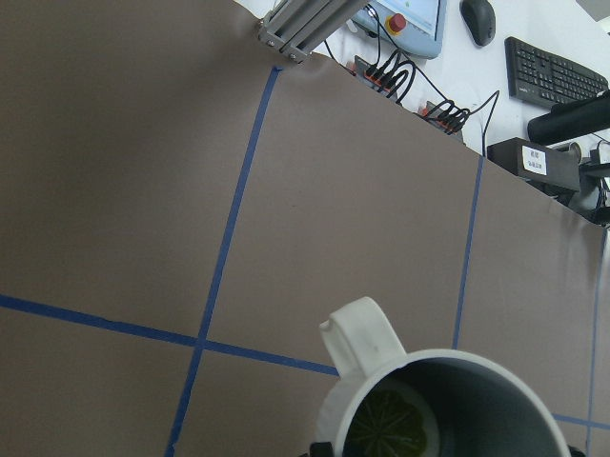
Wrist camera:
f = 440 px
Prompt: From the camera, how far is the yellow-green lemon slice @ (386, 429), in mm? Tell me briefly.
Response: The yellow-green lemon slice @ (386, 429) has a depth from the camera of 249 mm.

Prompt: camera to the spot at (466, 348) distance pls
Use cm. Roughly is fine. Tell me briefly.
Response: The estimated depth of the spot at (466, 348) from the camera is 69 cm.

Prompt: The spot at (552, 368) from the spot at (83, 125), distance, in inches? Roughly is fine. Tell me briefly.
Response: The distance from the spot at (552, 368) to the spot at (83, 125) is 33 in.

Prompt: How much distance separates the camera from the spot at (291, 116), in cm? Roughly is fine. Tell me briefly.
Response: The depth of the spot at (291, 116) is 57 cm.

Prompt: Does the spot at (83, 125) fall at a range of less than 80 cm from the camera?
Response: yes

